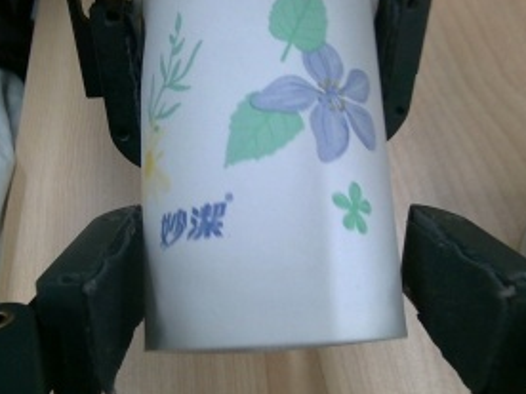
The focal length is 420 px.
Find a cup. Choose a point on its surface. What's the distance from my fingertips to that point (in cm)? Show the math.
Where the fingertips would meet: at (273, 235), depth: about 11.2 cm
Cup: at (271, 236), depth: about 6.8 cm
Ahead = object depth - fingertip depth = 6.8 - 11.2 = -4.4 cm
Right of the fingertips: about -0.4 cm
Down from the fingertips: about -0.2 cm
Total distance = sqrt(ahead^2 + right^2 + down^2) = sqrt((-4.4)^2 + (-0.4)^2 + (-0.2)^2) = 4.4 cm
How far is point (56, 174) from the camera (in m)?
0.21
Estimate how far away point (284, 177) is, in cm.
6.8
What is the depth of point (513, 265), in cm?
6.6
